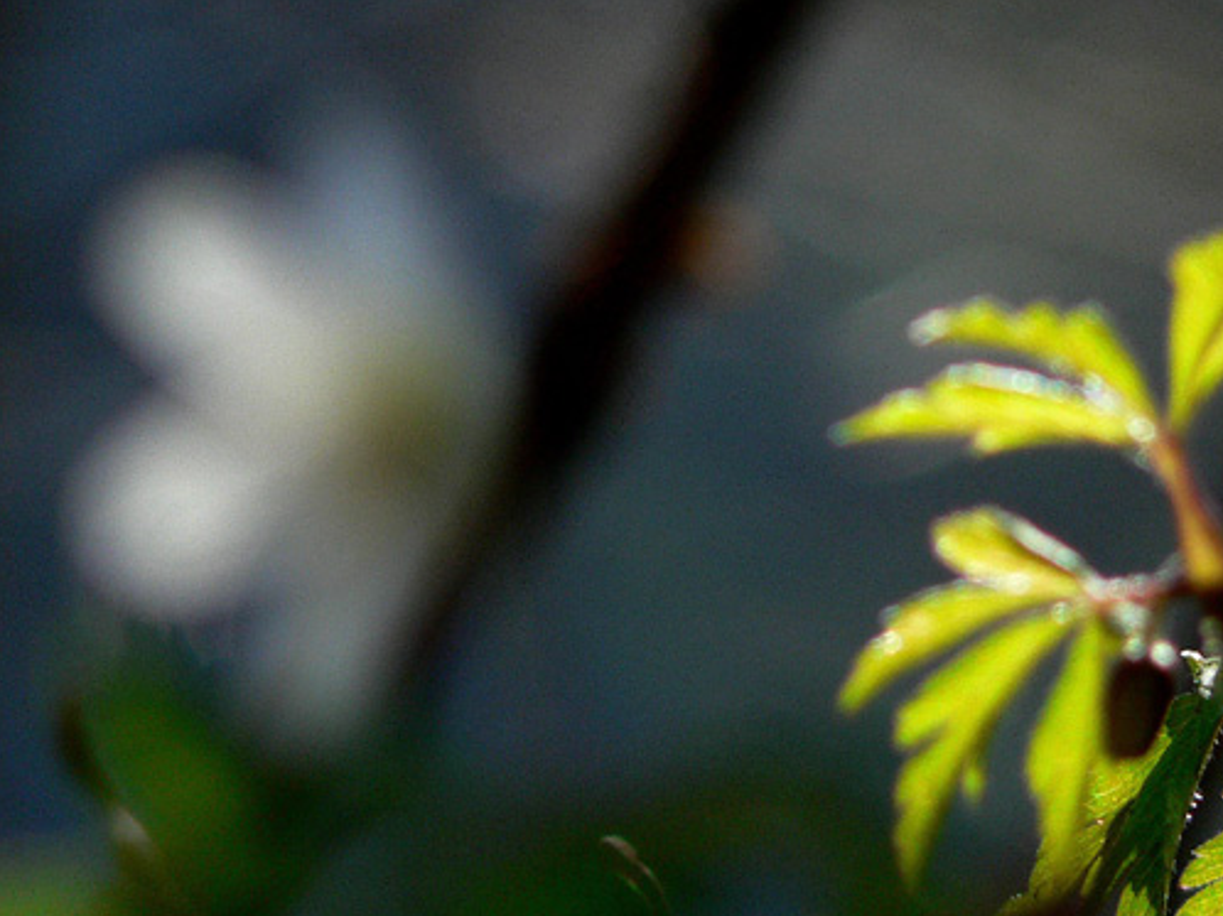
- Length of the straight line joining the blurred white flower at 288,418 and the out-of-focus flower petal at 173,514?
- The segment joining the blurred white flower at 288,418 and the out-of-focus flower petal at 173,514 has a length of 1cm.
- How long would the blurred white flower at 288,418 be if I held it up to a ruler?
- At full length, the blurred white flower at 288,418 measures close to 3cm.
